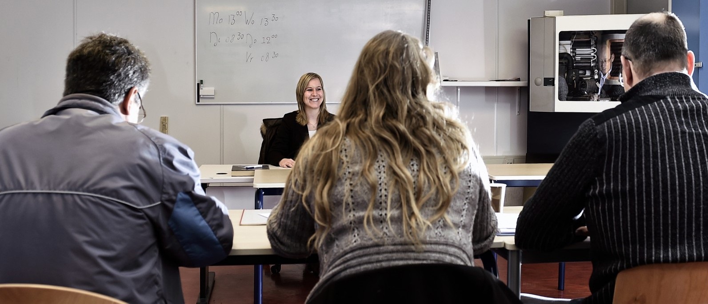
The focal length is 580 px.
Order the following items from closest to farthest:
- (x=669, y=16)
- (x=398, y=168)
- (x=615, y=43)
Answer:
(x=398, y=168) < (x=669, y=16) < (x=615, y=43)

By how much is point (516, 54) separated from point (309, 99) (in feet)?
7.56

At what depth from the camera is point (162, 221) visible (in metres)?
1.42

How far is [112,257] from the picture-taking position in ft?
4.35

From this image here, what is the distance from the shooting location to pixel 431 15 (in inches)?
209

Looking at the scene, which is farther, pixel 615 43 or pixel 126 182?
pixel 615 43

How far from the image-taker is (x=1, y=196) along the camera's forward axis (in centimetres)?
132

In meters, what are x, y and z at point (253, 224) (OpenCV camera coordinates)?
(-0.35, 0.25, 2.03)

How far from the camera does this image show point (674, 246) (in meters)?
1.35

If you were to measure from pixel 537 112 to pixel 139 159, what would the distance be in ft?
15.0

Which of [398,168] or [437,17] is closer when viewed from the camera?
[398,168]

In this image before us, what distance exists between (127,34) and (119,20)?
127mm

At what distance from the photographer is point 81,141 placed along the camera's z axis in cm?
136

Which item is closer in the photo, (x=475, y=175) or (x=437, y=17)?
(x=475, y=175)

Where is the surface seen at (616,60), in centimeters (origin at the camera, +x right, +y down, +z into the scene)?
(223, -78, 495)

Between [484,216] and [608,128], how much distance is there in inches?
14.4

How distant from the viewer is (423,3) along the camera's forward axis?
5242 millimetres

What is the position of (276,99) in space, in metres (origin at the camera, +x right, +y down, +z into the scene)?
(-0.68, -0.46, 5.12)

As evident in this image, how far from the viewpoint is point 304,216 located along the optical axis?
1409mm

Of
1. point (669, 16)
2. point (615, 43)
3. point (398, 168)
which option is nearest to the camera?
point (398, 168)

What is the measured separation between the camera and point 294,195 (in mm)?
1374

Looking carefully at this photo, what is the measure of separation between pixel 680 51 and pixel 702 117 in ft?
0.66

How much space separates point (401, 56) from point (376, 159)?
248mm
